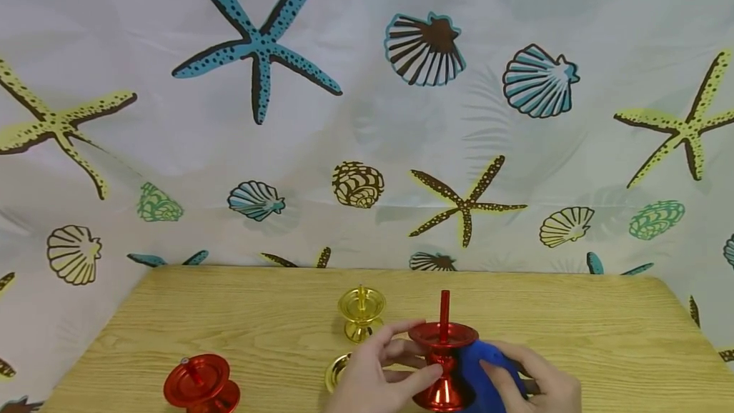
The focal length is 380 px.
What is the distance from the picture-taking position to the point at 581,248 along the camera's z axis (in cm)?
66.2

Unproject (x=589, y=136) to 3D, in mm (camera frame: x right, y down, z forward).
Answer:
(314, -109, 506)

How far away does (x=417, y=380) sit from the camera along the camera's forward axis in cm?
34.9

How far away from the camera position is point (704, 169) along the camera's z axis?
0.524m

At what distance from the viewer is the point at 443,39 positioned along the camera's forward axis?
0.431m

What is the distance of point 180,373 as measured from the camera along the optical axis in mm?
491

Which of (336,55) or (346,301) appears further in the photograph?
(346,301)

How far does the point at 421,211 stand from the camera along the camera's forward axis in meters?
0.622

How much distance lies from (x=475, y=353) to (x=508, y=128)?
0.327 meters

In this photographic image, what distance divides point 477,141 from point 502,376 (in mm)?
335

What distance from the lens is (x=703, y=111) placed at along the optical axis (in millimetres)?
462

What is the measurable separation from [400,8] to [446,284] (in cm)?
50.3

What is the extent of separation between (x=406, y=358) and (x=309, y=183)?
32.6 cm

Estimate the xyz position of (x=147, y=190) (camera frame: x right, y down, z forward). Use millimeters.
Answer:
(-347, -27, 653)

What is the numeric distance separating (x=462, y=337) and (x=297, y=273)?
1.402ft

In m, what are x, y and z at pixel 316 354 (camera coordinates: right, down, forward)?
(-0.075, 0.252, 0.589)

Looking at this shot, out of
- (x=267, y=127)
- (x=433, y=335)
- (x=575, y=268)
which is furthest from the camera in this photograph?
(x=575, y=268)

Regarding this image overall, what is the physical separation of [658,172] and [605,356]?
33.0 centimetres

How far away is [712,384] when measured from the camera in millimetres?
508

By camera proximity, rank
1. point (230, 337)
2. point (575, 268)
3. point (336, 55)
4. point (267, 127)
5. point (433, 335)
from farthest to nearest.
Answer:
point (575, 268)
point (230, 337)
point (267, 127)
point (336, 55)
point (433, 335)

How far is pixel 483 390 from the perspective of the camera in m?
0.367

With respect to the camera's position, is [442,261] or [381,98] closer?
[381,98]

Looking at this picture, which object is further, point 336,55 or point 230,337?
point 230,337
